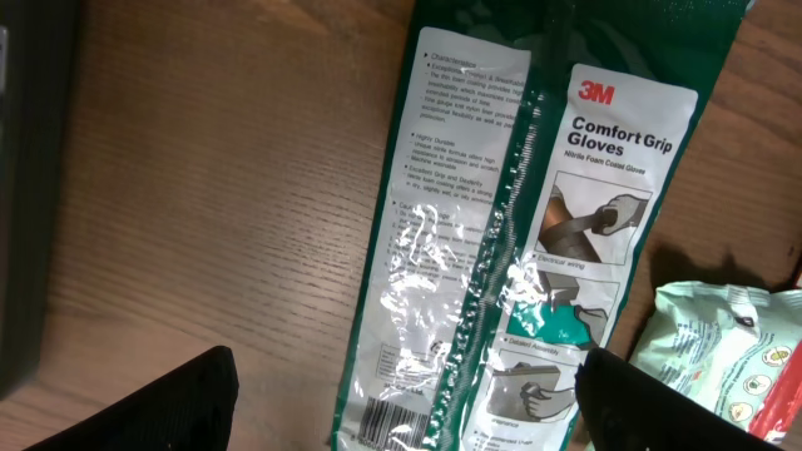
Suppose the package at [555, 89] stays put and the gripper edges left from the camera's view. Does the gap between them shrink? No
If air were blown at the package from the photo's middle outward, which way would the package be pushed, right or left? Right
